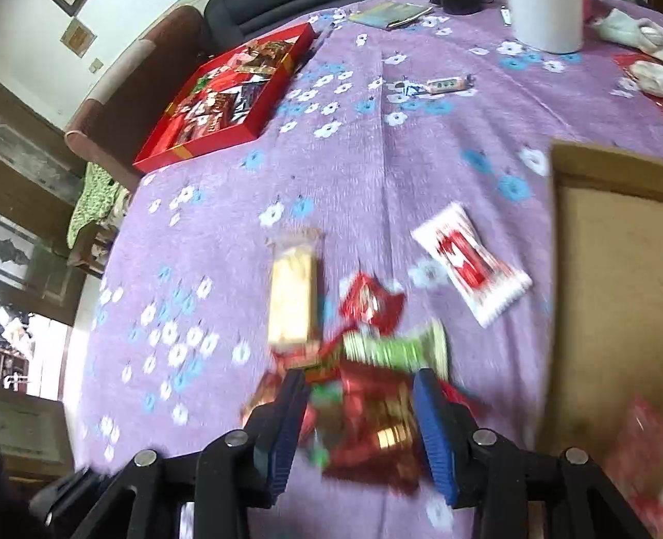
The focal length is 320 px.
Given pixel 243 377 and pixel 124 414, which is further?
pixel 124 414

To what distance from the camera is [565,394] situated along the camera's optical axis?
126 mm

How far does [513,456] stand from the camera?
6.0 centimetres

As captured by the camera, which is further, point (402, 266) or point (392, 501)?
point (402, 266)

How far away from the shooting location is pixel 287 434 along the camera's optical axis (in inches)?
3.26

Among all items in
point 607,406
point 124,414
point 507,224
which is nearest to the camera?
point 607,406

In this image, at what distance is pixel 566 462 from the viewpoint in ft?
0.171

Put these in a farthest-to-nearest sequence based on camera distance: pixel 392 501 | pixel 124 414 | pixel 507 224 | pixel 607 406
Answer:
1. pixel 124 414
2. pixel 507 224
3. pixel 392 501
4. pixel 607 406

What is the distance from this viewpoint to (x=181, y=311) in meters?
0.287

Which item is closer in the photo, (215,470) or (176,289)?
(215,470)

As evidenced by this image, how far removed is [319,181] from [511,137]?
16.2cm

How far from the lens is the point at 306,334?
0.204m

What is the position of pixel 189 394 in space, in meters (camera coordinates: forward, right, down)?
(0.243, -0.127, 0.107)

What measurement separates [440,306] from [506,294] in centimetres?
4.1

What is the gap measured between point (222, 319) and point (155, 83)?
4.749ft

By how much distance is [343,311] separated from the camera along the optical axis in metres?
0.203

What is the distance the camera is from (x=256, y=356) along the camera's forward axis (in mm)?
227

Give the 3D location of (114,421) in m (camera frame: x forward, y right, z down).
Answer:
(0.278, -0.263, 0.170)

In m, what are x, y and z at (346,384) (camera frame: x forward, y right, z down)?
(0.149, 0.007, 0.056)

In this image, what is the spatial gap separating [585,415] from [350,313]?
156 mm

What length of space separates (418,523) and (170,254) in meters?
0.346

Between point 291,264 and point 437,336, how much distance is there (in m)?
0.117

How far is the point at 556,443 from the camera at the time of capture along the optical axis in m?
0.118
